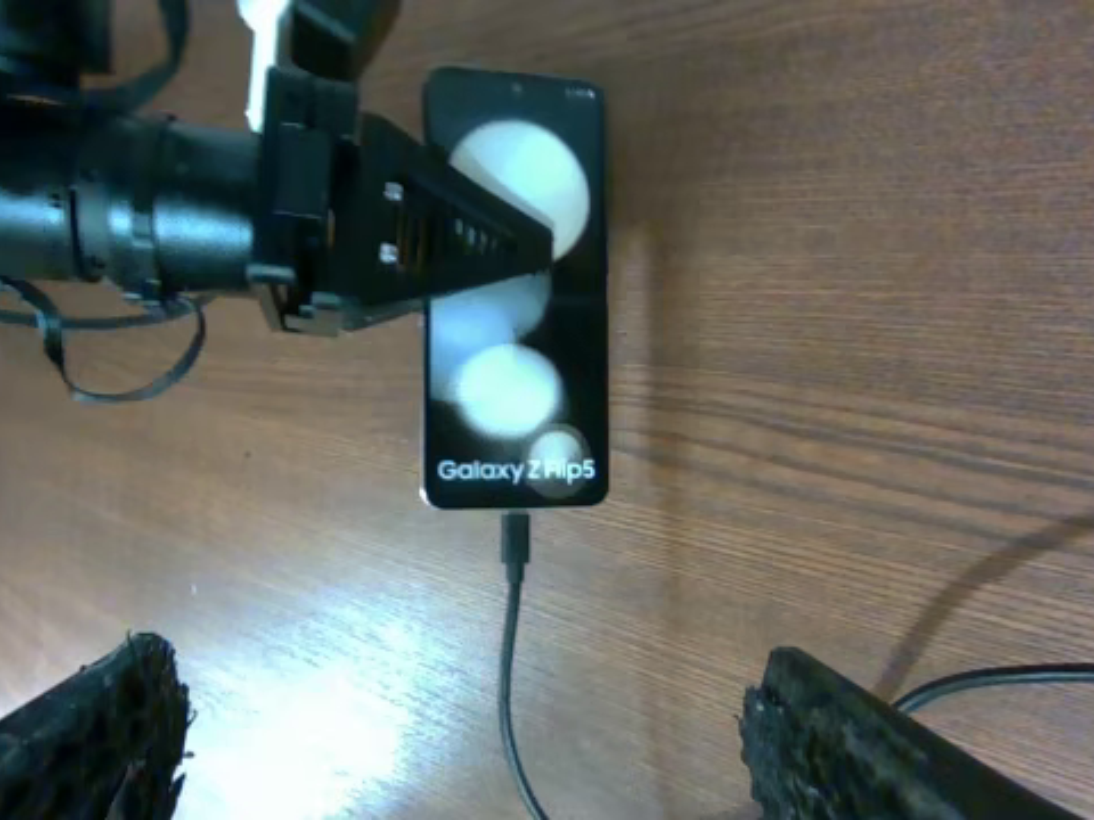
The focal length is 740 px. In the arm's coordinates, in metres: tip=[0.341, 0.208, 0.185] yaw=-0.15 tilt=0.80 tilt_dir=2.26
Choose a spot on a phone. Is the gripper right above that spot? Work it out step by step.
Phone: at (513, 436)
Where the gripper would land: (828, 547)
Gap right in the image: about -0.094 m
Gap up in the image: about 0.037 m
Image right, in the arm's axes = (cos(yaw), sin(yaw)) = (cos(-0.15), sin(-0.15)) = (0.989, -0.149)
Image up, in the arm's axes = (-sin(yaw), cos(yaw)) = (0.149, 0.989)
Move = gap right * image right + gap up * image up = -0.094 * (0.989, -0.149) + 0.037 * (0.149, 0.989) = (-0.087, 0.051) m
New position = tip + move = (0.341, 0.208) + (-0.087, 0.051) = (0.254, 0.259) m
Length of the move = sqrt((-0.087)^2 + 0.051^2) = 0.101 m
Lined up (within 0.02 m)? 0.101 >= 0.02, so no
